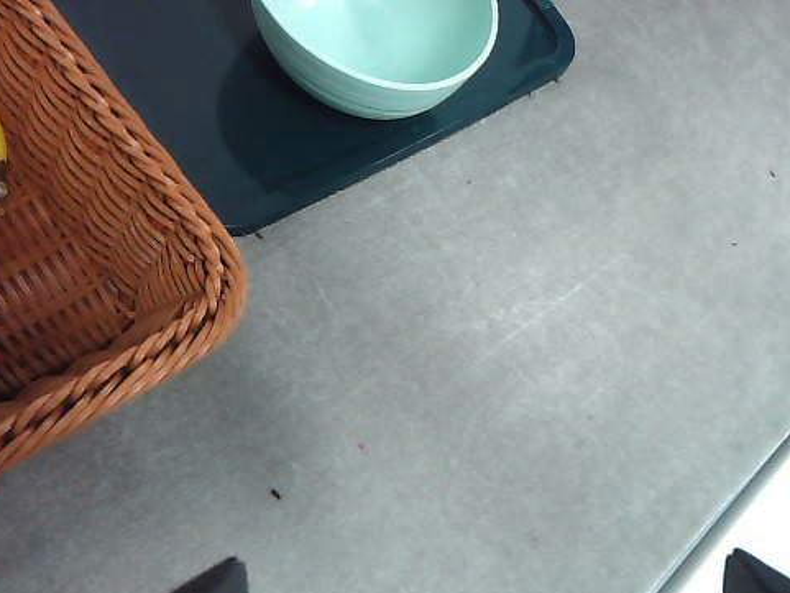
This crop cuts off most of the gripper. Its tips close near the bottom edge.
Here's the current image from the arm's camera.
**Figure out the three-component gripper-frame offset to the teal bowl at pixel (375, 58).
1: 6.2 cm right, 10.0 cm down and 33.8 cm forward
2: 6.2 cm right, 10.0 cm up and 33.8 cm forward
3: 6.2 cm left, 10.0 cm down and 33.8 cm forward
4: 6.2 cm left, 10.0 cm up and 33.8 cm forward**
4: 6.2 cm left, 10.0 cm up and 33.8 cm forward

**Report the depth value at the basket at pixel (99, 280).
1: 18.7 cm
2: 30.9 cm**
2: 30.9 cm

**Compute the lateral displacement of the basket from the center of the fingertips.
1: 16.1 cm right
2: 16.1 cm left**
2: 16.1 cm left

